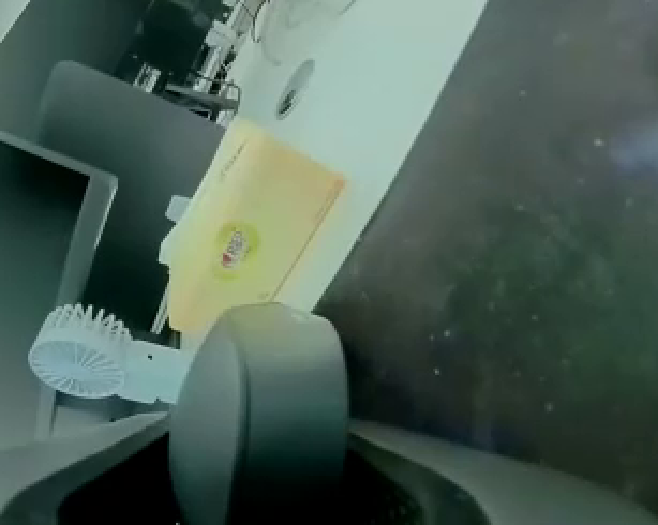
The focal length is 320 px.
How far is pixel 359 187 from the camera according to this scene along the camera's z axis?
161 mm

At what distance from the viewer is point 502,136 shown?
10.0cm

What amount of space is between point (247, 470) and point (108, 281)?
43.3 cm

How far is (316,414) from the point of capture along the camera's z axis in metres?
0.07

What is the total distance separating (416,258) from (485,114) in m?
0.06

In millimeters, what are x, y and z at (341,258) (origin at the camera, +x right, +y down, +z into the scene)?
(6, -2, 152)

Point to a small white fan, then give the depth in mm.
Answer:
(80, 354), 165 mm

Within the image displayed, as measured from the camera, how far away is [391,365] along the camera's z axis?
0.11 m

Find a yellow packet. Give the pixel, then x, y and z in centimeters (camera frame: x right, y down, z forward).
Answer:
(251, 234), at (-3.9, -1.4, 16.2)

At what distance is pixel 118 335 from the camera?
18.8 centimetres

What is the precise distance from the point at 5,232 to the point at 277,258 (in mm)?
203

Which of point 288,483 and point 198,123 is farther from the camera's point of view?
point 198,123

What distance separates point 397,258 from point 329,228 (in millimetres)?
56

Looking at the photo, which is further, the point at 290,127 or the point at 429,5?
the point at 290,127

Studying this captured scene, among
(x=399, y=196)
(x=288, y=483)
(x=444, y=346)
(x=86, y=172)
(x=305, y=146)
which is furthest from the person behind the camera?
(x=305, y=146)

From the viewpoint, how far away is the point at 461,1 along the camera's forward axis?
0.443 ft

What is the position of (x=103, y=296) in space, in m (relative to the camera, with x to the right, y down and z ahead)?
(-0.321, 0.052, 0.391)

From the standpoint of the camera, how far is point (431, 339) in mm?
100

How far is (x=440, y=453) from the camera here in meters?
0.08

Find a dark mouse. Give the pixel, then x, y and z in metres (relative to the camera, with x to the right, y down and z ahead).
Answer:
(260, 436), at (-0.014, 0.040, 0.067)
